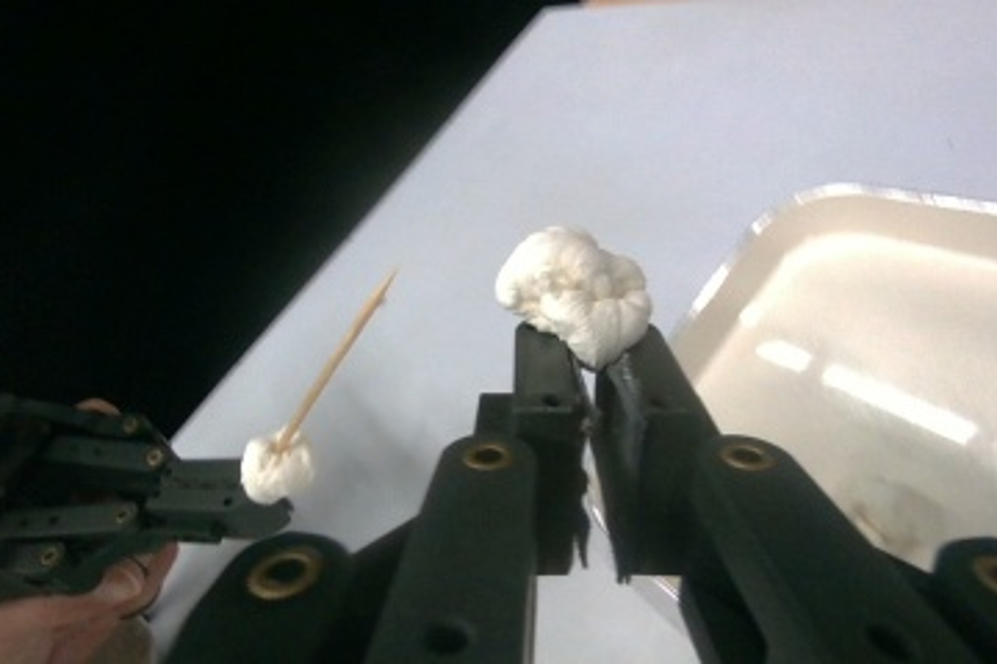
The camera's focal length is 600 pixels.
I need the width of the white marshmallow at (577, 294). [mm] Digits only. 18
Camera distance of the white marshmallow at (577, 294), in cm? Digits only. 10.1
